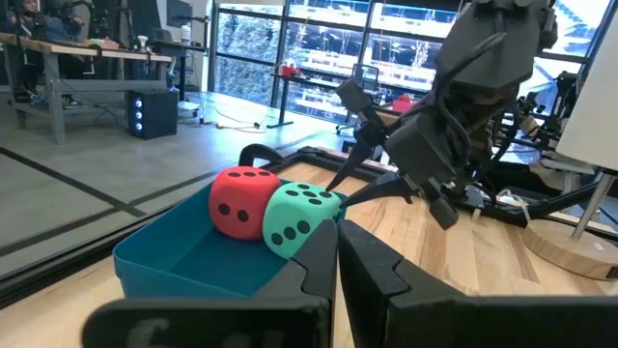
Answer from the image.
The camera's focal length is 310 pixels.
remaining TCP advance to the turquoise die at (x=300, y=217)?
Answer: 24.9 centimeters
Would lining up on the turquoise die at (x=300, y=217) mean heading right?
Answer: no
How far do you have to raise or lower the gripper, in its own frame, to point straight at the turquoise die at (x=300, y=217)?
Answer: down by 12.4 centimeters
